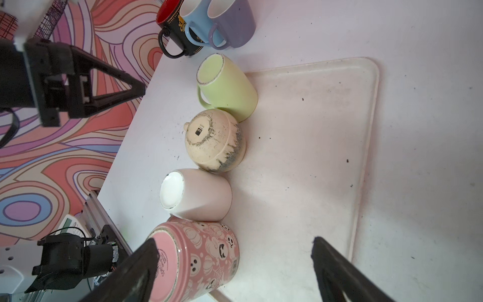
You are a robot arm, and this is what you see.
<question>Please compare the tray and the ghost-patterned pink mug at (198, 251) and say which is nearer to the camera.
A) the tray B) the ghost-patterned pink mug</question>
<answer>B</answer>
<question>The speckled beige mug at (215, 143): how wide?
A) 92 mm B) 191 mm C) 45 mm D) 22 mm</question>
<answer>A</answer>
